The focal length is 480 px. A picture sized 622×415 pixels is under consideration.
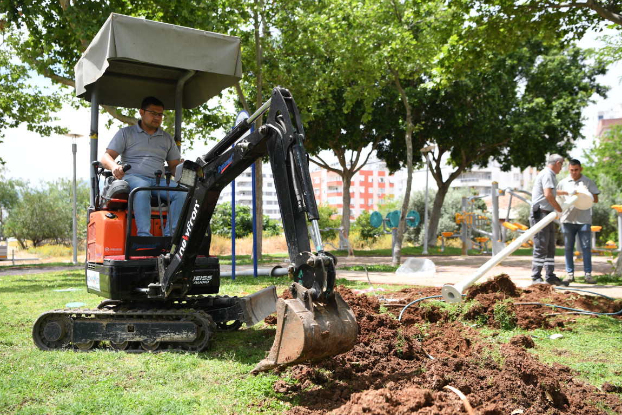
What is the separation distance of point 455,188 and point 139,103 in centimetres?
4485

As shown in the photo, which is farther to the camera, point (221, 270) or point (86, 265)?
point (221, 270)

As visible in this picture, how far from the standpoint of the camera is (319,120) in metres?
22.1

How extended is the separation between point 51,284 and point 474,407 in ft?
30.7

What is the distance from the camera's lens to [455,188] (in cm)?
4656

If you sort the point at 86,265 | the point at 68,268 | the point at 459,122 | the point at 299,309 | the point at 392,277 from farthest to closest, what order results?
the point at 459,122, the point at 68,268, the point at 392,277, the point at 86,265, the point at 299,309

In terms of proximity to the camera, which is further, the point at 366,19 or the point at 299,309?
the point at 366,19

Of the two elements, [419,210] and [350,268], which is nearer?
[350,268]

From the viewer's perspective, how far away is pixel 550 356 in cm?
418

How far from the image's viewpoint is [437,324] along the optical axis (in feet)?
16.9

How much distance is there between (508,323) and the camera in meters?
5.16

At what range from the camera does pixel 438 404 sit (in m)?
2.57

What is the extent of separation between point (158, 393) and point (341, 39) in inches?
544

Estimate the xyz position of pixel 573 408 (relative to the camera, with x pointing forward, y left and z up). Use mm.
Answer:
(2924, -1598, -1227)

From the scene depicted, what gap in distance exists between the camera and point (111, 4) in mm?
11583

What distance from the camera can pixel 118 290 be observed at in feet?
14.3

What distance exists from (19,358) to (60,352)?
32 cm

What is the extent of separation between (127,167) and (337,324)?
2738 mm

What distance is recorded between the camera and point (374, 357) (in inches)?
149

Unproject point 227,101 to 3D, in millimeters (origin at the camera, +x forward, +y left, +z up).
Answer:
(17846, 3063, 3914)

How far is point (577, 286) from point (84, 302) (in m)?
7.75

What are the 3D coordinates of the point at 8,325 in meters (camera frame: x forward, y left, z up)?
(5.49, 3.41, -1.33)

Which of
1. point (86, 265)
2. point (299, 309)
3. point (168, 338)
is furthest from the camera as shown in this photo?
point (86, 265)
